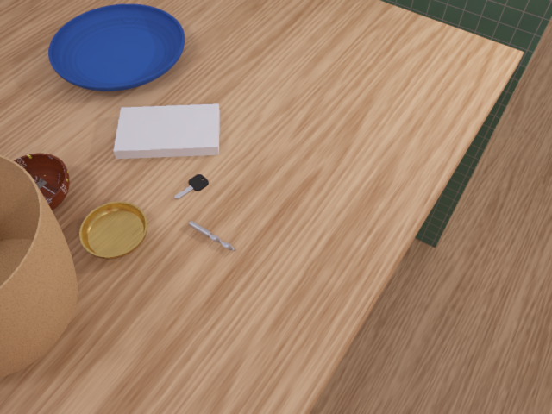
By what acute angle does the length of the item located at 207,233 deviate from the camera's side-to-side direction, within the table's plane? 34 degrees
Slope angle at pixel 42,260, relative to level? 89 degrees
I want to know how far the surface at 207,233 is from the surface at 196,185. 0.07 m
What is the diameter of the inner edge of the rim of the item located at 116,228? 0.07 m
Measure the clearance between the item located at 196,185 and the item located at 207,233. 0.04 m
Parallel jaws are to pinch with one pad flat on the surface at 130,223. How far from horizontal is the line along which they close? 90 degrees
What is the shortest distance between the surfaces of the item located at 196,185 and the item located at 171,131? 0.03 m
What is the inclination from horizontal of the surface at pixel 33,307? 87 degrees
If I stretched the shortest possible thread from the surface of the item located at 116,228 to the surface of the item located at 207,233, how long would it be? 0.05 m
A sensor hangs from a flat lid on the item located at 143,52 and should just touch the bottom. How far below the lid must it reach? 0.02 m
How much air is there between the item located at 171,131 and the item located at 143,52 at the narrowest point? 0.03 m
